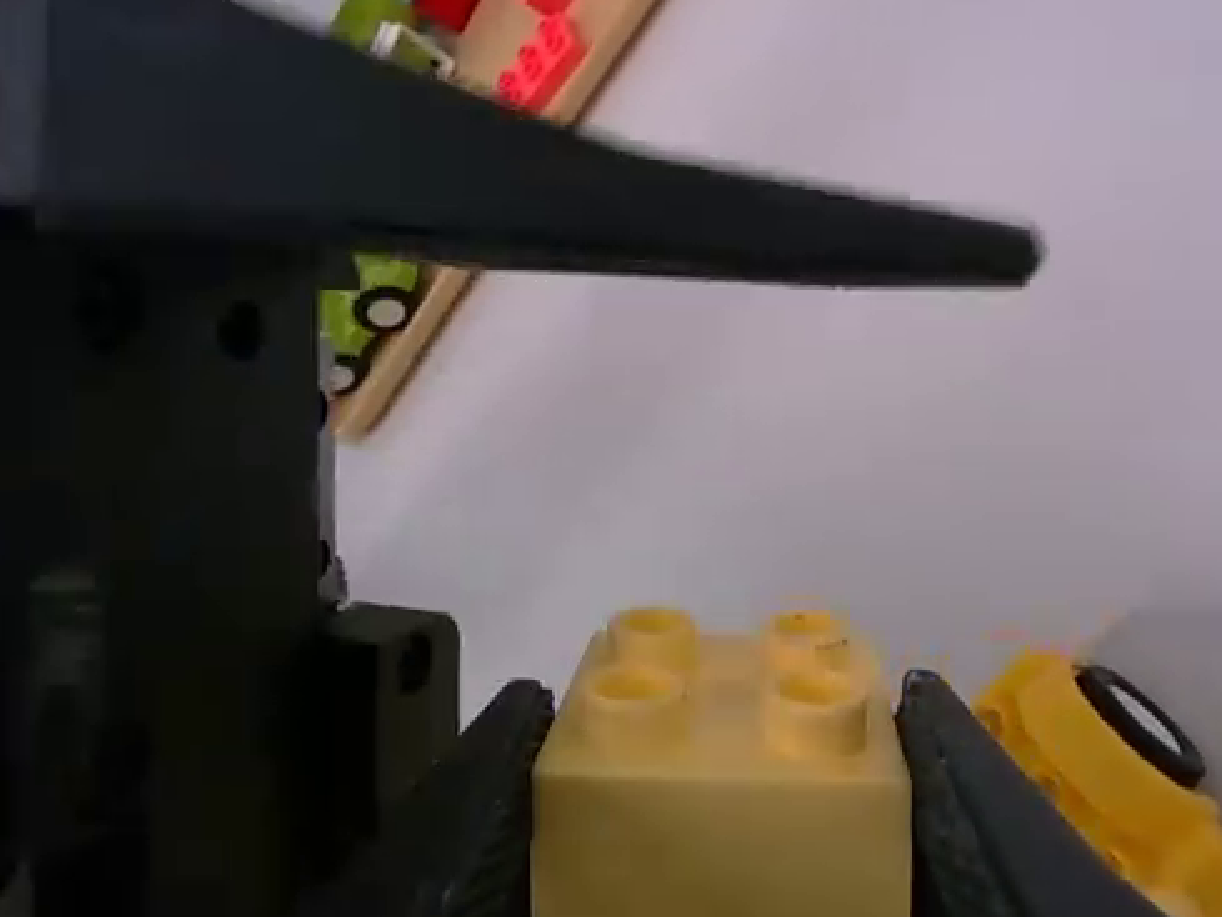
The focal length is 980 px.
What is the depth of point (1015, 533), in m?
0.224
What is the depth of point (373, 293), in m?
0.458
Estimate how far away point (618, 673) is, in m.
0.092
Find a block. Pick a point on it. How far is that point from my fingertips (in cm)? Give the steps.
Where the fingertips would meet: pixel (719, 730), depth ≈ 9.5 cm
Block: pixel (718, 778), depth ≈ 7.9 cm
Forward = object depth − fingertip depth = 7.9 − 9.5 = -1.6 cm
Right of the fingertips ≈ 0.0 cm
Down from the fingertips ≈ -0.2 cm
Distance = √(forward² + right² + down²) = √((-1.6)² + 0.0² + (-0.2)²) = 1.6 cm
